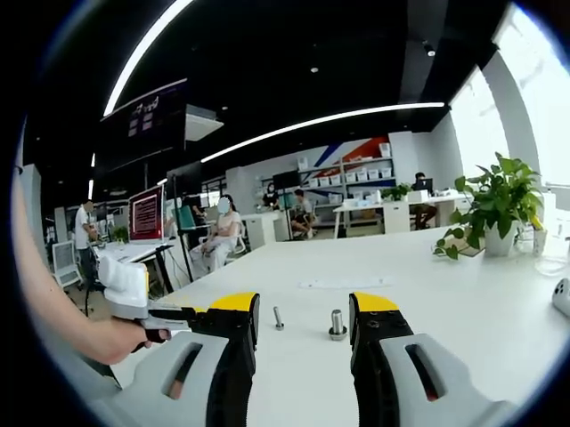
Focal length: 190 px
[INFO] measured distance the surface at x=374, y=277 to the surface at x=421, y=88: 4.40 meters
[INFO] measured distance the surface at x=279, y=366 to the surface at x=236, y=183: 6.05 meters
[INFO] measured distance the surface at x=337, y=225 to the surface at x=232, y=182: 3.79 meters
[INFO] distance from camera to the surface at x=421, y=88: 2.78 meters
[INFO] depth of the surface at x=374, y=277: 0.52 meters
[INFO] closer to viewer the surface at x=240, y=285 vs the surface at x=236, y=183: the surface at x=240, y=285
